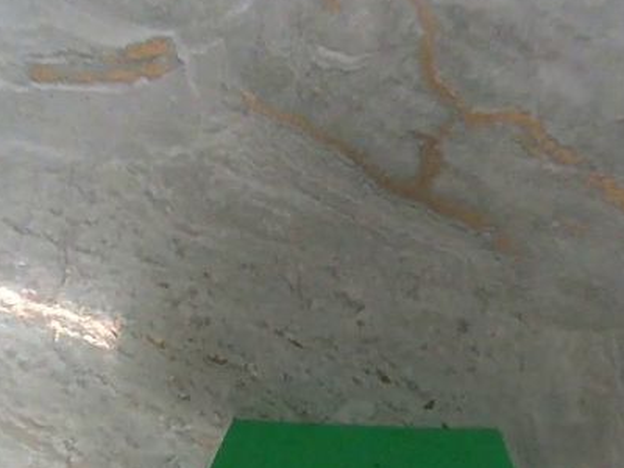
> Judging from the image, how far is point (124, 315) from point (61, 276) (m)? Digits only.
0.012
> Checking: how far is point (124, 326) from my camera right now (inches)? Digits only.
4.2
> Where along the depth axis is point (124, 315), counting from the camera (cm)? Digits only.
10.6
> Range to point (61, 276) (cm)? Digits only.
10.6
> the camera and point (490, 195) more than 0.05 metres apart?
Yes.
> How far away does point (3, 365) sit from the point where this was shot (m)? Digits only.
0.111
